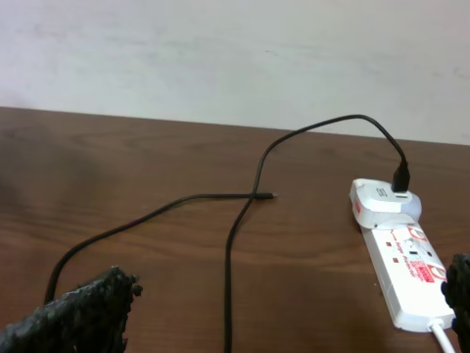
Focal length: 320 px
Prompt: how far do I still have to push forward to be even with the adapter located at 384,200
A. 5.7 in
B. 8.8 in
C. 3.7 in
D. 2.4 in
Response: B

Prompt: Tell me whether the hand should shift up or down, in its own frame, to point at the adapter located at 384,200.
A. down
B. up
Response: A

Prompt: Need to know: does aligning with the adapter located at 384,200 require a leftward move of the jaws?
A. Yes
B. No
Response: B

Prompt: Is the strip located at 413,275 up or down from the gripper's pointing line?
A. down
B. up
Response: A

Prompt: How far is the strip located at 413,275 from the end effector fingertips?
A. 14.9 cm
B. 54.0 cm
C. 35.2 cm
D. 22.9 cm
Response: D

